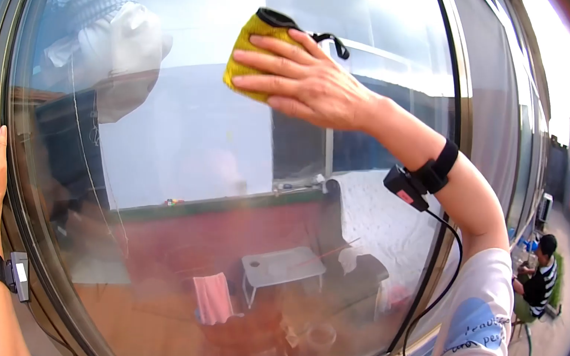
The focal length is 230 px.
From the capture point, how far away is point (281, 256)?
5.214 feet

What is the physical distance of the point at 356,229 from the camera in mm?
1695

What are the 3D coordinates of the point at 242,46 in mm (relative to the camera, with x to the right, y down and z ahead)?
(-42, -147, 220)

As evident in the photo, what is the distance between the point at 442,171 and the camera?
0.687 feet

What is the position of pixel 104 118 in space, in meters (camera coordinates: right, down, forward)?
(-0.390, -0.143, 0.375)

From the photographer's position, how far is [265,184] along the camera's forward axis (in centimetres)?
162.6

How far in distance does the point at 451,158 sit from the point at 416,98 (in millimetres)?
2495

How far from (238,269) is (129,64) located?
152.1 centimetres

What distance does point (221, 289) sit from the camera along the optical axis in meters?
1.14

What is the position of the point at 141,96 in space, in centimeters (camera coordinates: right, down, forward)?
(-29.1, -17.9, 38.7)

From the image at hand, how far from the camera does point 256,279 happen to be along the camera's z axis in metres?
1.56

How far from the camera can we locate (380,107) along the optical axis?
23.3 cm

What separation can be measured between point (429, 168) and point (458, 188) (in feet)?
0.15

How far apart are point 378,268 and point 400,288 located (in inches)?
14.97

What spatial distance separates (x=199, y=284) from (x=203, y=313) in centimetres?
19.4

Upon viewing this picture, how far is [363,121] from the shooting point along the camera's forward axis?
237 millimetres

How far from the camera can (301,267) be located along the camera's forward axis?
5.254 feet

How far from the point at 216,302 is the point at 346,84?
1.27 m
